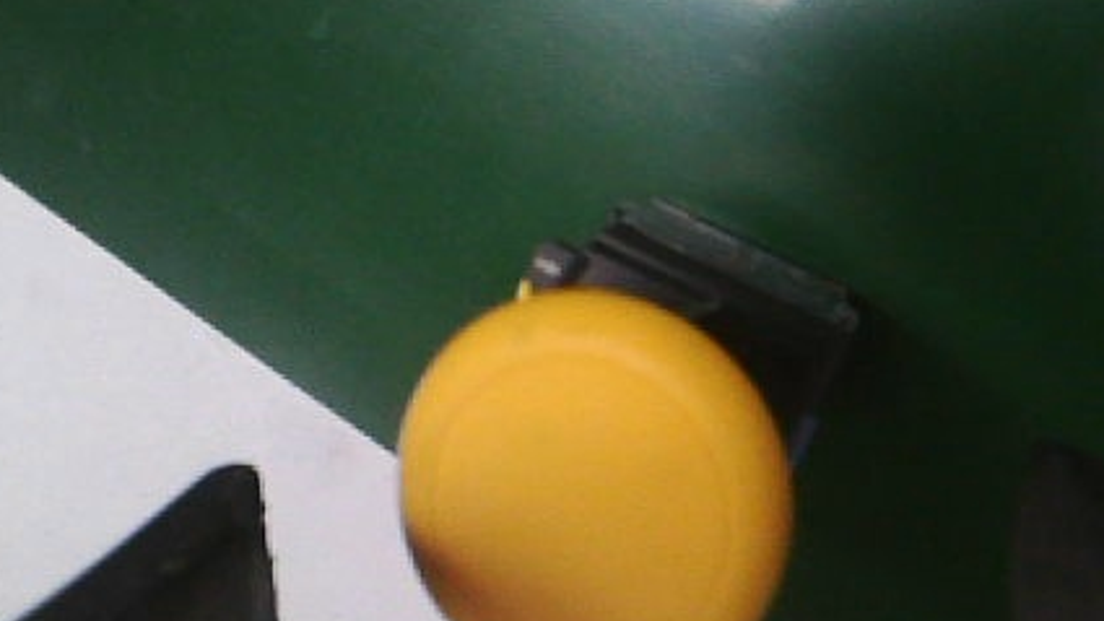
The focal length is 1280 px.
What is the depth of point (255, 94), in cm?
20.3
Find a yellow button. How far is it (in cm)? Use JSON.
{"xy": [590, 458], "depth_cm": 10.9}
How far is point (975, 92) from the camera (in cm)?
17.9
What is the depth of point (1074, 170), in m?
0.18
